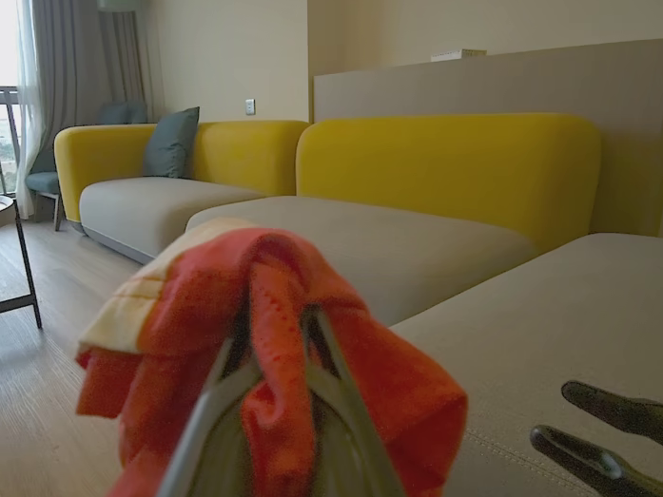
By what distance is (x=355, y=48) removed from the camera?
2317 millimetres

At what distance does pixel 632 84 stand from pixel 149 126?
7.430ft

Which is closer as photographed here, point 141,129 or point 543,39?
point 543,39

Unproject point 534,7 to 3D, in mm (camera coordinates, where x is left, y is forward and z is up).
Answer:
(-731, 1737, 881)

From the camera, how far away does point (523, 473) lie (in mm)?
472

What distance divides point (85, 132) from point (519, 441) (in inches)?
100.96

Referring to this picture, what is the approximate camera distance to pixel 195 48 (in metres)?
2.77

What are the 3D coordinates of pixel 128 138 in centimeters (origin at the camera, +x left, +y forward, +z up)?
(114.5, 251.5, 62.4)

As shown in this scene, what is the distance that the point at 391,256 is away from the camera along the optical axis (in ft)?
3.59

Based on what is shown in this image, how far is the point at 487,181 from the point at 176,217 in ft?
3.68

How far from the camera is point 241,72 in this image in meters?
2.53

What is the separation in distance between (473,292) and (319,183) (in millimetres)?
1123

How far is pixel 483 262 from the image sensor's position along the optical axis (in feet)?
3.67

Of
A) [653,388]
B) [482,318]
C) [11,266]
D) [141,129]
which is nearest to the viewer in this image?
[653,388]

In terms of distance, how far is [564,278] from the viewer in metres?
0.89

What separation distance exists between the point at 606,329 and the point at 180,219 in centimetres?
147.2

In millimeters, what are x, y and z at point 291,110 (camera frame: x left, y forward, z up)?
(209, 2311, 691)

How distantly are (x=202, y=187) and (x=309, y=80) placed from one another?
0.73 m

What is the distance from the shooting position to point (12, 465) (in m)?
0.88

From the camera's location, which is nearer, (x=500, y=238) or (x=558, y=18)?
(x=500, y=238)

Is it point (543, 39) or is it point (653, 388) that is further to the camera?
point (543, 39)

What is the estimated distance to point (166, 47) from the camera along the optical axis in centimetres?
298.8

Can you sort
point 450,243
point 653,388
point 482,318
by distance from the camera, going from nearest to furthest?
point 653,388
point 482,318
point 450,243
